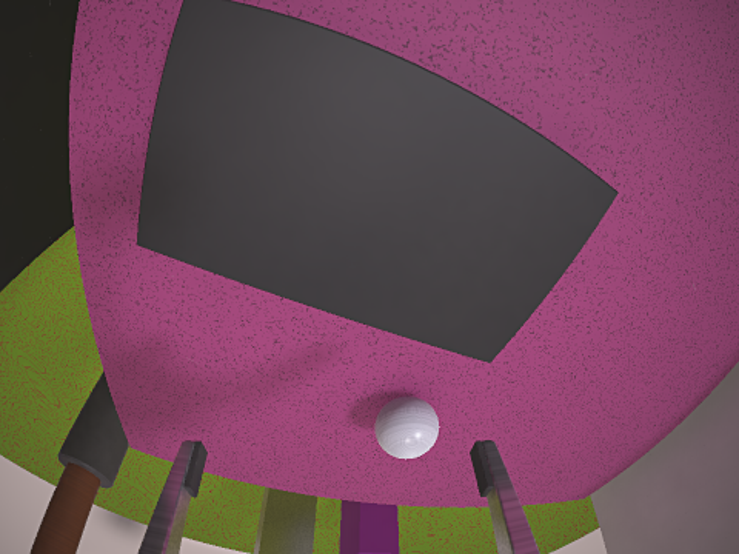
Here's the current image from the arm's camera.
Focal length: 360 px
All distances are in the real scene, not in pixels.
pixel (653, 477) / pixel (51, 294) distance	180.4 cm
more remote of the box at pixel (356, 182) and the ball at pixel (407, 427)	the ball
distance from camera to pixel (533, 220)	14.1 cm
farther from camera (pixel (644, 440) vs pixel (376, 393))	pixel (644, 440)
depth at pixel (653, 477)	35.3 cm
